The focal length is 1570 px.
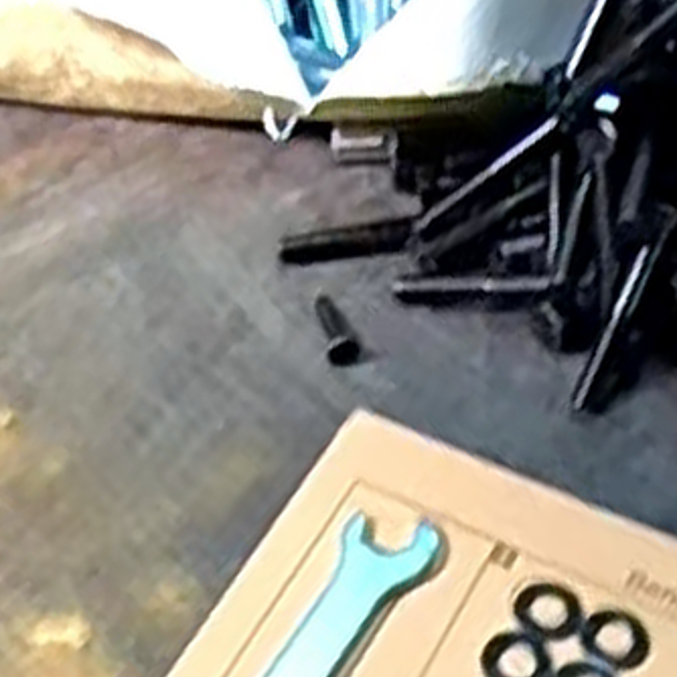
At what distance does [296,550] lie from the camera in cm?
47.0

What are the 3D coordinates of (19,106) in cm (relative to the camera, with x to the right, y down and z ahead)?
(-12.5, -9.1, 61.5)

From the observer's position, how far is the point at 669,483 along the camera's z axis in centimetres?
49.8

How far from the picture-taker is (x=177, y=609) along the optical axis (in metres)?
0.460

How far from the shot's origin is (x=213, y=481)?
494 mm

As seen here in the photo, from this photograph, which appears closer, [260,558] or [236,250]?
[260,558]

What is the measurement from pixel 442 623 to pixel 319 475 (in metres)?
0.063

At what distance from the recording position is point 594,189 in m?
0.524

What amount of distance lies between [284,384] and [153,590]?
0.291ft

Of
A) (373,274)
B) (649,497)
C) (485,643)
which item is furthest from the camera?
(373,274)

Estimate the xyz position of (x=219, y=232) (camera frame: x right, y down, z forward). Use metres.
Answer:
(-0.043, -0.039, 0.570)

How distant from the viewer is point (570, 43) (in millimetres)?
531

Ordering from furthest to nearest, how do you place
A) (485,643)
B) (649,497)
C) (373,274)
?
(373,274)
(649,497)
(485,643)

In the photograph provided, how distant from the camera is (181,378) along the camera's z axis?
52.5 cm

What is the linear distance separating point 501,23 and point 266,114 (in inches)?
4.09

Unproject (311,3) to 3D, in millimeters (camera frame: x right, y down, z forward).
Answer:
(-11, -136, 631)

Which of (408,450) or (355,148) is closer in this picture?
(408,450)

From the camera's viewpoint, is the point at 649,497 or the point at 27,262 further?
the point at 27,262

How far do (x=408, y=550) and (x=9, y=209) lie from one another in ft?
0.693

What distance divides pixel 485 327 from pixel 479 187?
0.162ft

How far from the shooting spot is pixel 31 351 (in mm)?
533

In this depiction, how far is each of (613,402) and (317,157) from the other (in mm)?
156

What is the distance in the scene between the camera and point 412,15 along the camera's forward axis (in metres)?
0.515
